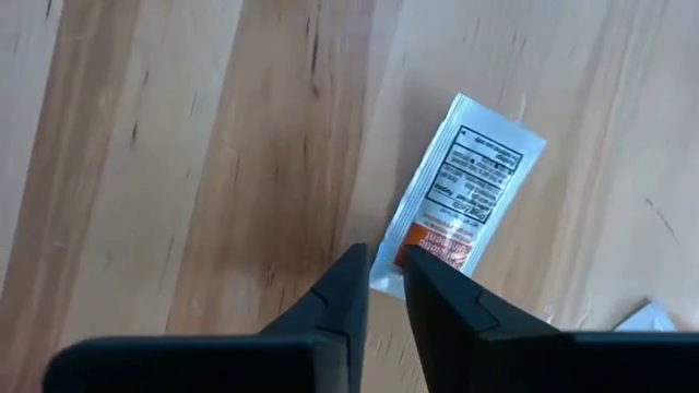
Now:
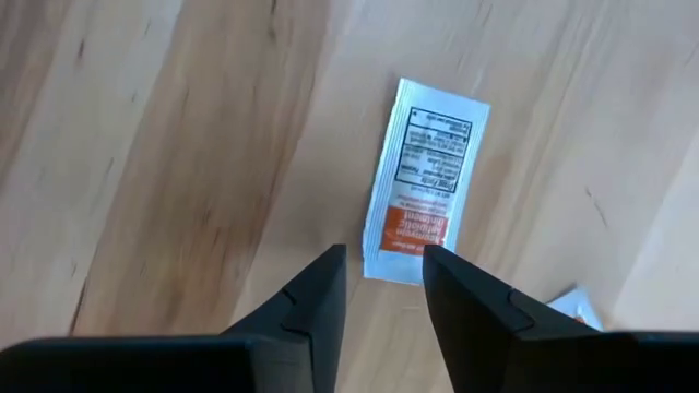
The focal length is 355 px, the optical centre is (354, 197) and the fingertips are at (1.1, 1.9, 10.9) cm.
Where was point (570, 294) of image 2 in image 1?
[646, 308]
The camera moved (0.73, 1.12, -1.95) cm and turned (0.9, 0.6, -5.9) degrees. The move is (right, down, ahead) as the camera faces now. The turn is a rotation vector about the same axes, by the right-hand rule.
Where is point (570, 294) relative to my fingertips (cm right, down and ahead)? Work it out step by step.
Same point in image 1: (646, 308)
Lens distortion: small
With the camera's turn undone = (646, 308) rotated by (-0.9, -0.6, 5.9) degrees = (628, 342)
Disparity in x = 628 - 570 = 58 px
Pixels from centre = 628 - 354 = 274 px
Depth = (focal length × move right - pixels from centre × move ahead) / disparity = (355 × 0.73 - 274 × (-1.95)) / 58 = (259.15 - (-534.3)) / 58 = 793.45 / 58 = 13.7 cm
Right of the camera = (x - centre x) × depth / focal length = (570 - 354) × 13.7 / 355 = 8.3 cm
Down from the camera = (y - centre y) × depth / focal length = (294 - 197) × 13.7 / 355 = 3.7 cm
Offset = (right, down, depth) - fingertips = (8.3, 3.7, 13.7) - (1.1, 1.9, 10.9) = (7.2, 1.8, 2.8) cm
Would closing now pinch that exact spot? no
